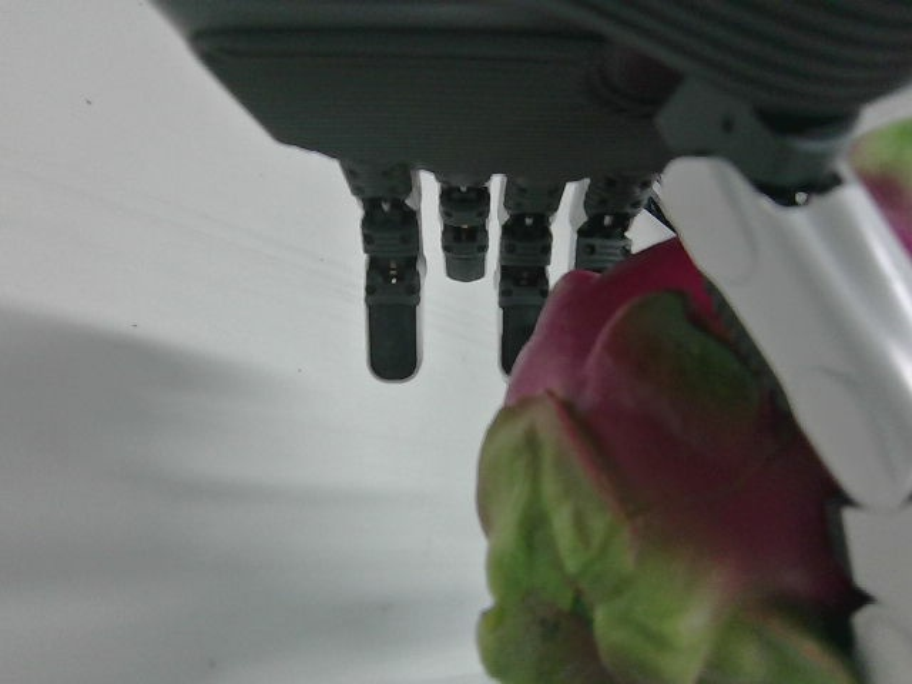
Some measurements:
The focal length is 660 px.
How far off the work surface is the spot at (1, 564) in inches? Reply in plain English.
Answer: Measured up from the work surface, the spot at (1, 564) is at 0.0 inches.
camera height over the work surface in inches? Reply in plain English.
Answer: The camera is 11.6 inches above the work surface.
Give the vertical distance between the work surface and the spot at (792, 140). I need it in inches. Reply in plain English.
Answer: Measured up from the work surface, the spot at (792, 140) is at 11.4 inches.
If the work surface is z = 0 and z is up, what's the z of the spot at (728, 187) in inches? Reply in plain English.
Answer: Relative to the work surface, the height of the spot at (728, 187) is 11.1 inches.
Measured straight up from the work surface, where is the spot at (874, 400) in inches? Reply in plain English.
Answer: Relative to the work surface, the height of the spot at (874, 400) is 11.3 inches.
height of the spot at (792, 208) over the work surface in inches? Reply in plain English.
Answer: The spot at (792, 208) is 11.3 inches above the work surface.
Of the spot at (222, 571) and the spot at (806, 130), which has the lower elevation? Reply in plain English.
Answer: The one that's lower is the spot at (222, 571).
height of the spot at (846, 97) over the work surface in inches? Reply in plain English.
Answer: Measured up from the work surface, the spot at (846, 97) is at 11.7 inches.
